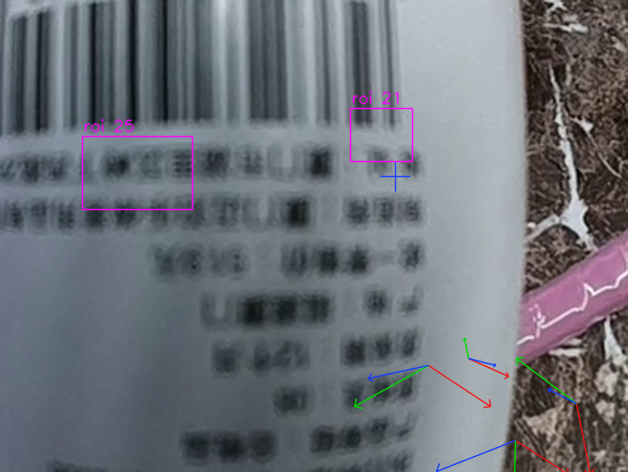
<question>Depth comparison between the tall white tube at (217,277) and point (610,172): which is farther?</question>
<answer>Point (610,172).</answer>
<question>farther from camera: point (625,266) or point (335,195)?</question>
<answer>Point (625,266).</answer>
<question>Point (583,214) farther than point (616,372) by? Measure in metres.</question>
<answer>Around 0.043 m.</answer>
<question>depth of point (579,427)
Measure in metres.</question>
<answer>Around 0.250 m.</answer>
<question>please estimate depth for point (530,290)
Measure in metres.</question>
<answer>Around 0.272 m.</answer>
